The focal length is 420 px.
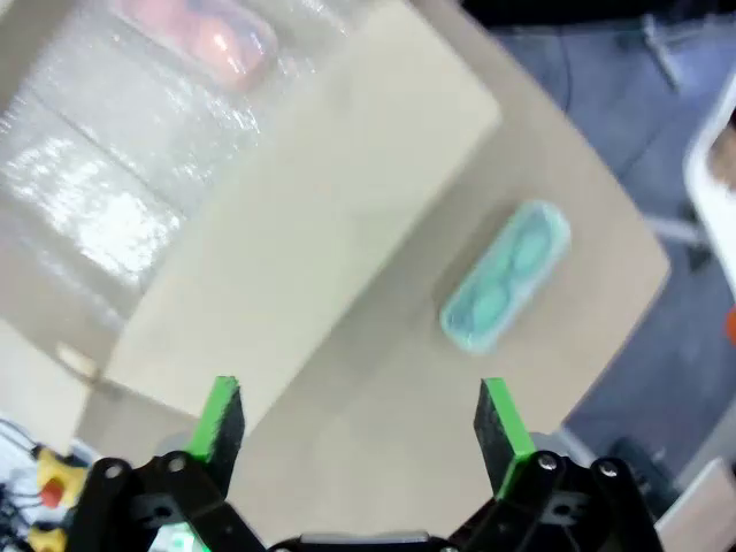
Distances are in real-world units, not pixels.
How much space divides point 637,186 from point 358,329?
1.449 metres

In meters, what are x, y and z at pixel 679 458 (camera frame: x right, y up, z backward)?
(1.793, -1.006, -1.771)

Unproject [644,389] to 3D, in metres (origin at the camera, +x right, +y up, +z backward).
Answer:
(1.227, -0.467, -1.526)

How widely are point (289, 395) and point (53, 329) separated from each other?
226 millimetres

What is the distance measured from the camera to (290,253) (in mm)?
273

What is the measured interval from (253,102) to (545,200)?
29.0 centimetres

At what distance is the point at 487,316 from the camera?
38.6cm

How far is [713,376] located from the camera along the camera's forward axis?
1.657 meters

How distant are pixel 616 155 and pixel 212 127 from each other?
1451 millimetres

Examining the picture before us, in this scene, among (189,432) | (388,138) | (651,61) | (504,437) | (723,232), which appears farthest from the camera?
(651,61)

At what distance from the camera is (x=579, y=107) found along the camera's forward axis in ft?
3.976

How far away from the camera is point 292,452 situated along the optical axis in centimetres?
40.8

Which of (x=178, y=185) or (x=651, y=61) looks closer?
(x=178, y=185)

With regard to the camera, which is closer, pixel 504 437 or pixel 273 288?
pixel 504 437

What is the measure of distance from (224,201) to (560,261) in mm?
335

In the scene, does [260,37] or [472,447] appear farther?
[472,447]

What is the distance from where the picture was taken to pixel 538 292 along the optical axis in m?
0.411

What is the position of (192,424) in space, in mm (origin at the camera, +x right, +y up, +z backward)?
(-179, -143, -381)

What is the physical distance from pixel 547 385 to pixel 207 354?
0.372 metres

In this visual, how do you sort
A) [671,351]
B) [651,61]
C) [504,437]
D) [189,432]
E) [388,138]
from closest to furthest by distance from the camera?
[504,437]
[388,138]
[189,432]
[651,61]
[671,351]

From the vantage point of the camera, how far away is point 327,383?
1.290 feet

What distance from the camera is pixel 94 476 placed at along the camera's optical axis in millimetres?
78

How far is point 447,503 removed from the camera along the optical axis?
0.469m
